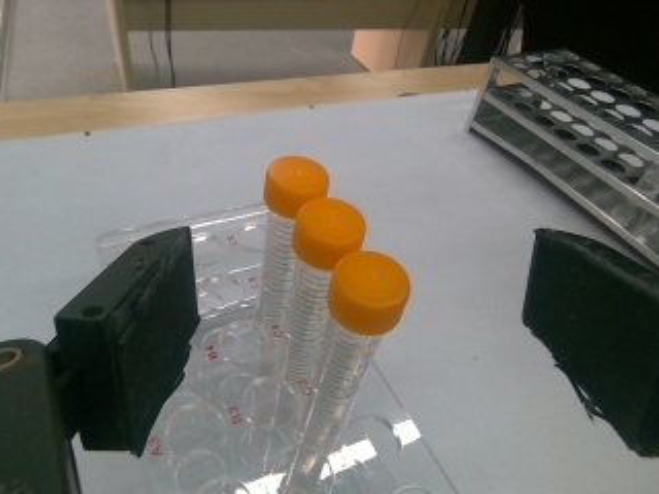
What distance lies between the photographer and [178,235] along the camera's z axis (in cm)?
8.8

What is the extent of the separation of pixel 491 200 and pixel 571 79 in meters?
0.13

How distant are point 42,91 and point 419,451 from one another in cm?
198.7

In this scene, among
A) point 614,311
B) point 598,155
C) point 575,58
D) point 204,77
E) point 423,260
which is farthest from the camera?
point 204,77

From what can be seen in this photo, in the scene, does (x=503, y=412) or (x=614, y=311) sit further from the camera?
(x=503, y=412)

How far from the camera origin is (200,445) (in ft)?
0.43

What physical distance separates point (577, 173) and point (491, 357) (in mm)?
203

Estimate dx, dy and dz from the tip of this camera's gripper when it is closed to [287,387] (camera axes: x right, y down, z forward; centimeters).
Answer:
(-2.0, 4.5, 3.6)

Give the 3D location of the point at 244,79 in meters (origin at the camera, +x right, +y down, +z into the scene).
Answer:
(-0.374, -0.733, 1.938)

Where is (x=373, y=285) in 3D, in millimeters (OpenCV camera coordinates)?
(11, 10, 115)

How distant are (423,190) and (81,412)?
1.065ft

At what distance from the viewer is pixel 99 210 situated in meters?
0.29

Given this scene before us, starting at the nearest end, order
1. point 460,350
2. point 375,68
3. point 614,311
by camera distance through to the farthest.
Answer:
1. point 614,311
2. point 460,350
3. point 375,68

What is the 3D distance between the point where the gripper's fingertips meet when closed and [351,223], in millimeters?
21

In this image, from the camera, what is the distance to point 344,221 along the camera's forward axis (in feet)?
0.43

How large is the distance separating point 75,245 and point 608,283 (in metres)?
0.27

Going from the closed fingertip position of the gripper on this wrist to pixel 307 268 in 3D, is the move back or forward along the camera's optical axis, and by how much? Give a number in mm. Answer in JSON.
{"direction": "forward", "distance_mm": 21}

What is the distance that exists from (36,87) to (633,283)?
206.1 centimetres

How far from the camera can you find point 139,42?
146.2cm

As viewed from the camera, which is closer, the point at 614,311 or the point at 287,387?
the point at 614,311

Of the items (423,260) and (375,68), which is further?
(375,68)

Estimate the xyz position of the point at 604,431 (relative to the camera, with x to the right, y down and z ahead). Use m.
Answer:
(0.141, 0.095, 0.233)

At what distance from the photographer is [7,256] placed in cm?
25.0

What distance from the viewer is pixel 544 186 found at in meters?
0.39

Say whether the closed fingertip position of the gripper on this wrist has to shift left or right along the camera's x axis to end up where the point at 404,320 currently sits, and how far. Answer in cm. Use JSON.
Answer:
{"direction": "right", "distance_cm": 3.8}

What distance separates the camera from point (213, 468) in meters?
0.13

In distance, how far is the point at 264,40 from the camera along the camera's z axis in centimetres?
229.1
